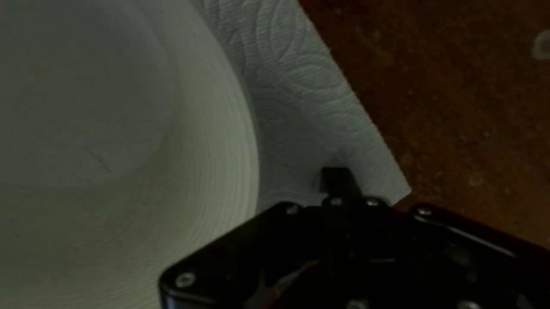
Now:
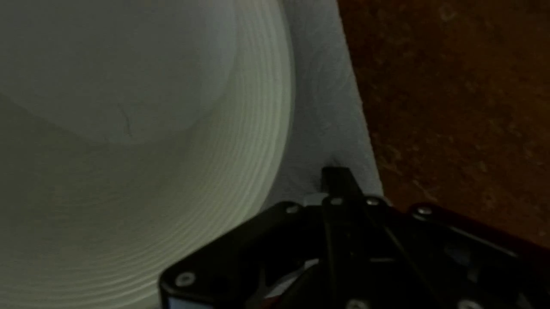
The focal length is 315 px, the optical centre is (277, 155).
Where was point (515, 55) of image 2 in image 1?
[520, 214]
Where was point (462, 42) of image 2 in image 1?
[480, 202]
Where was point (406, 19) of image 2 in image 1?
[439, 183]
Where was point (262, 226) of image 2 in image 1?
on the gripper
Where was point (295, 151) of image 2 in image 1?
hidden
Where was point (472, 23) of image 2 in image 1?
[493, 190]
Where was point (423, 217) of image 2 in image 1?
on the gripper
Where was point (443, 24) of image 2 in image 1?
[468, 189]
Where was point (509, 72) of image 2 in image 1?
[511, 225]
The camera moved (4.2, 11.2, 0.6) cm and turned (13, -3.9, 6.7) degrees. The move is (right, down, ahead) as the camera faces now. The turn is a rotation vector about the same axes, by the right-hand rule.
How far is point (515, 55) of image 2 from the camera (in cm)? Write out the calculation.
Same point in image 1: (520, 214)
Lens distortion: small
Corrected for the turn = (520, 214) rotated by (-13, 3.9, -6.7) degrees = (584, 264)
Disparity in y = 264 - 55 = 209 px
Pixels from centre = 264 - 155 = 109 px
Depth = (focal length * move down - pixels from centre * move ahead) / disparity = (315 * 11.2 - 109 * 0.6) / 209 = (3528 - 65.4) / 209 = 3462.6 / 209 = 16.6 cm
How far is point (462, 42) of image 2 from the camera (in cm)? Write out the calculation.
Same point in image 1: (480, 202)
Lens distortion: small
Corrected for the turn = (480, 202) rotated by (-13, 3.9, -6.7) degrees = (533, 254)
Disparity in y = 254 - 42 = 212 px
Pixels from centre = 254 - 155 = 99 px
Depth = (focal length * move down - pixels from centre * move ahead) / disparity = (315 * 11.2 - 99 * 0.6) / 212 = (3528 - 59.4) / 212 = 3468.6 / 212 = 16.4 cm
